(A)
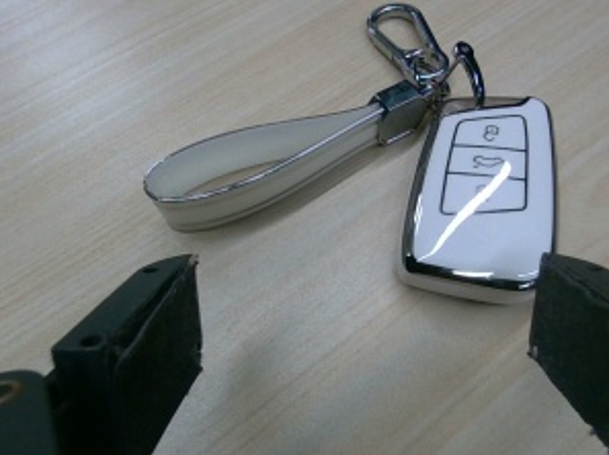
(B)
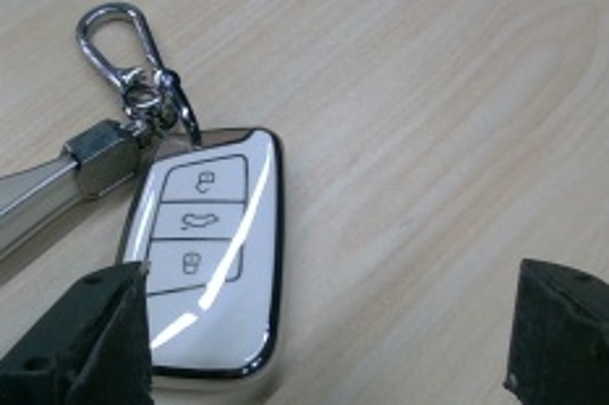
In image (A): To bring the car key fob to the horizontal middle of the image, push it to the left.
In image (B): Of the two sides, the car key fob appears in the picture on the left.
